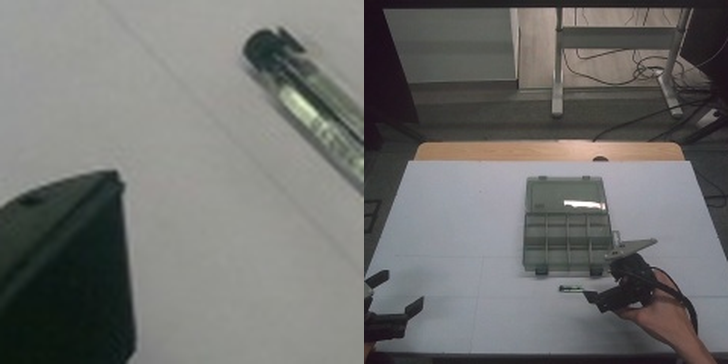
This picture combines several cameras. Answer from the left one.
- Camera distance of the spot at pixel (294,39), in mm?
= 172
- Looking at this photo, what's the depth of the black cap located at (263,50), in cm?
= 17.2
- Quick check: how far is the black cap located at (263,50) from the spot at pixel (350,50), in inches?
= 0.7
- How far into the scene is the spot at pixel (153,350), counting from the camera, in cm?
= 16.8
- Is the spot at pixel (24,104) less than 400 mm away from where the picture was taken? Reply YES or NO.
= YES
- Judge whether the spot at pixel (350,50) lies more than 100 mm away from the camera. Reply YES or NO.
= YES
